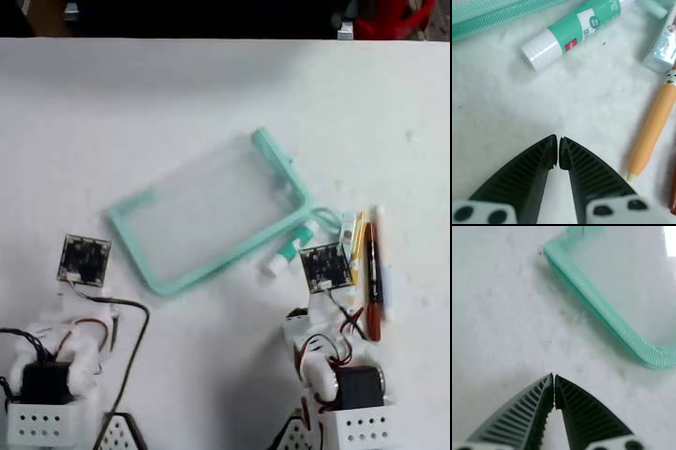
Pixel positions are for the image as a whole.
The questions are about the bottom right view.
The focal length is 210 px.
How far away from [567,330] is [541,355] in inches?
1.12

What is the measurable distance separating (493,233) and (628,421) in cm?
19.4

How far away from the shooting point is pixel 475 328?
0.17 meters

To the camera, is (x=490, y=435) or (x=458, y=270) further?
(x=458, y=270)

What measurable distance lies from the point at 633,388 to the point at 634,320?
1.99 inches

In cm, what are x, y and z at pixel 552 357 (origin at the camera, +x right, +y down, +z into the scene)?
(-0.9, 1.4, 16.0)

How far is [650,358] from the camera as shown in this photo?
0.456 ft

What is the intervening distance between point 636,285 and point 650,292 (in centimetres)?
1.2

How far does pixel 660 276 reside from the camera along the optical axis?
16.7 centimetres

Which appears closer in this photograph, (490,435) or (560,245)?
(490,435)

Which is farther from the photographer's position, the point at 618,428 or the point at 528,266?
the point at 528,266

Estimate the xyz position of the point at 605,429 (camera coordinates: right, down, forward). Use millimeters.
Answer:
(17, 37, 86)

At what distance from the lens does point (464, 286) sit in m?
0.18

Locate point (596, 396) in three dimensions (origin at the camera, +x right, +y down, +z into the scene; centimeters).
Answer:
(2.3, 4.1, 14.9)

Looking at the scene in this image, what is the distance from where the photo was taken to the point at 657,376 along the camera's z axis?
0.15 metres

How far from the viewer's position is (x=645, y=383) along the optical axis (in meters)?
0.15

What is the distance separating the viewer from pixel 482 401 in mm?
157

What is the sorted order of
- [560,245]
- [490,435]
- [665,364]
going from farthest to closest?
[560,245]
[665,364]
[490,435]

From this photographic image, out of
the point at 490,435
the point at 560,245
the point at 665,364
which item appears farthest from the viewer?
the point at 560,245

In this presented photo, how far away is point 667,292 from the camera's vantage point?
0.16m

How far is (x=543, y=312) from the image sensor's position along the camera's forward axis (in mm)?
170

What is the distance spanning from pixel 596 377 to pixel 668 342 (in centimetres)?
5.9

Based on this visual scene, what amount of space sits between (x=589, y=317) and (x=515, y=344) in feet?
0.20
